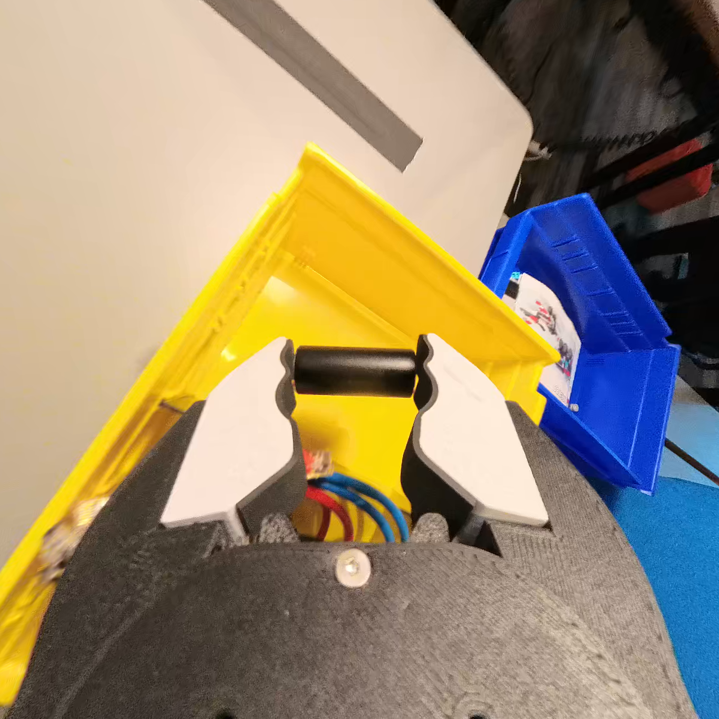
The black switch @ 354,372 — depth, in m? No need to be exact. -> Estimated at 0.13 meters.
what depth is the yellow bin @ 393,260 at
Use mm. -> The depth is 199 millimeters.
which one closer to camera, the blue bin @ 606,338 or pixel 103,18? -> That would be pixel 103,18.
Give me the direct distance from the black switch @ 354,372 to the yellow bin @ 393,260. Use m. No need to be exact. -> roughly 0.10 meters
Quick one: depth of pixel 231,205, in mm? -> About 230 millimeters.
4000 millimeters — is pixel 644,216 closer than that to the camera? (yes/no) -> Yes.
